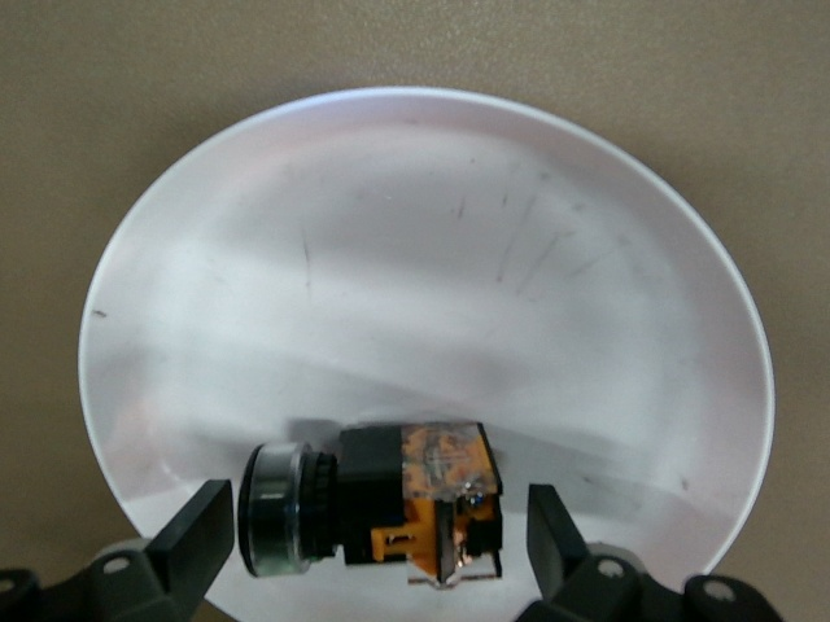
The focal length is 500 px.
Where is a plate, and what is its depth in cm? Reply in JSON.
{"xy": [365, 255], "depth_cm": 13.6}
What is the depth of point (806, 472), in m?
0.149
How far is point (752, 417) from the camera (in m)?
0.125
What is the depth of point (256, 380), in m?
0.154
